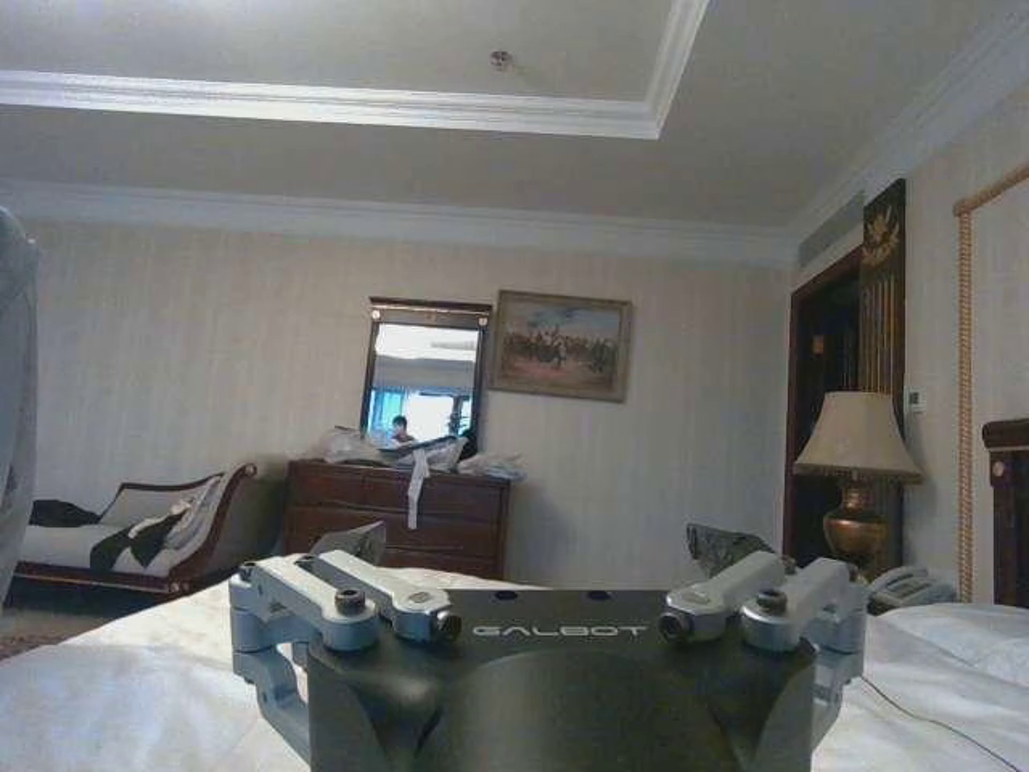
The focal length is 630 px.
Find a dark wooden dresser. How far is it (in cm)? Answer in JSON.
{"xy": [459, 534], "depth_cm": 324.3}
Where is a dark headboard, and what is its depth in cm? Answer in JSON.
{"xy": [1005, 438], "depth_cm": 183.6}
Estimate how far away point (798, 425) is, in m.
3.590
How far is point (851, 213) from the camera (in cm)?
309.6
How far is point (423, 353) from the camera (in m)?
3.839
